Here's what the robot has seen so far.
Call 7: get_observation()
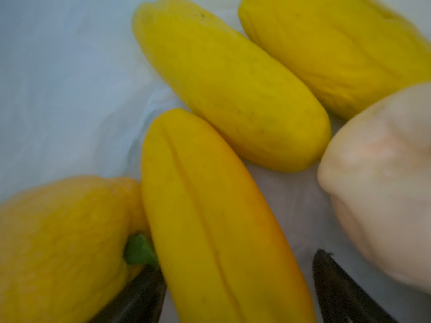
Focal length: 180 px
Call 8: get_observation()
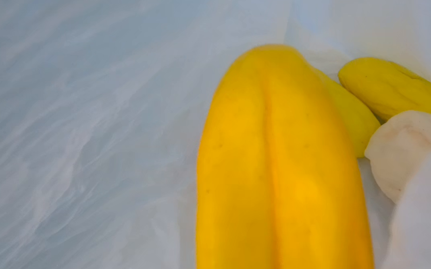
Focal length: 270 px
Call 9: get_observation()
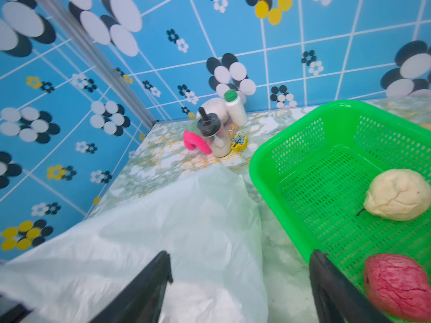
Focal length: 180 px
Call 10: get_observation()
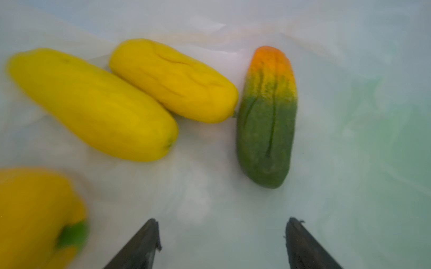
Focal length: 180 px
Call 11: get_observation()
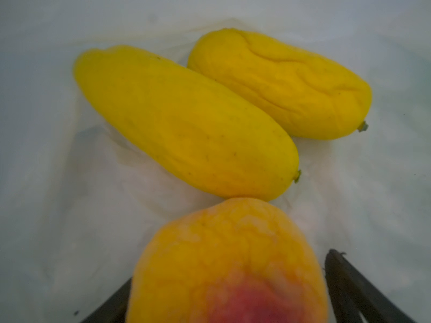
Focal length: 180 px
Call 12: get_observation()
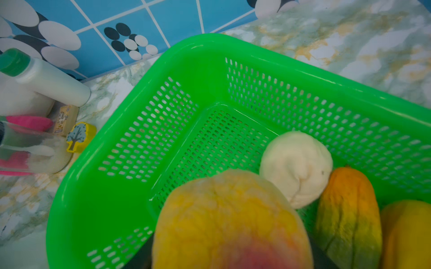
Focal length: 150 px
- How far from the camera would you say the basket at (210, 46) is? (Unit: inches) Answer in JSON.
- {"answer_in": 7.2}
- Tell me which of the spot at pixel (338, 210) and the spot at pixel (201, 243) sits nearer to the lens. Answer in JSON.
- {"answer": "spot at pixel (201, 243)"}
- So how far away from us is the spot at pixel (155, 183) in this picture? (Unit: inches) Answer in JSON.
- {"answer_in": 9.1}
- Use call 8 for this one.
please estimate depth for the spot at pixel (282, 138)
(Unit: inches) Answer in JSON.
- {"answer_in": 2.5}
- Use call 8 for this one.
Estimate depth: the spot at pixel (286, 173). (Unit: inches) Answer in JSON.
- {"answer_in": 2.4}
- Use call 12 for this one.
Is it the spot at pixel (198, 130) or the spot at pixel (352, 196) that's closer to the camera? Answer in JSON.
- {"answer": "spot at pixel (352, 196)"}
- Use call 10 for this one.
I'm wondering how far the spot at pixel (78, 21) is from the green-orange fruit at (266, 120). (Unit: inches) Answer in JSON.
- {"answer_in": 9.5}
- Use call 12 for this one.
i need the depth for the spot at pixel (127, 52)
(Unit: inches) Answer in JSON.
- {"answer_in": 13.8}
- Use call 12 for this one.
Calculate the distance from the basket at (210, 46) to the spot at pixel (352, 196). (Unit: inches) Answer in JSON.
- {"answer_in": 8.5}
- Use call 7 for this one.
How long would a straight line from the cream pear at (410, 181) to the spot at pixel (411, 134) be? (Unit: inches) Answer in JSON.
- {"answer_in": 0.6}
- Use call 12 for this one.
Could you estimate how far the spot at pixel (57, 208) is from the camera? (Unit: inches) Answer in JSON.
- {"answer_in": 5.7}
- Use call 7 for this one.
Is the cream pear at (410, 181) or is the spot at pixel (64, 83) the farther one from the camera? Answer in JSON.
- {"answer": "spot at pixel (64, 83)"}
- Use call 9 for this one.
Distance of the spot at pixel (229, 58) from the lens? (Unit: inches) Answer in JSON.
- {"answer_in": 21.0}
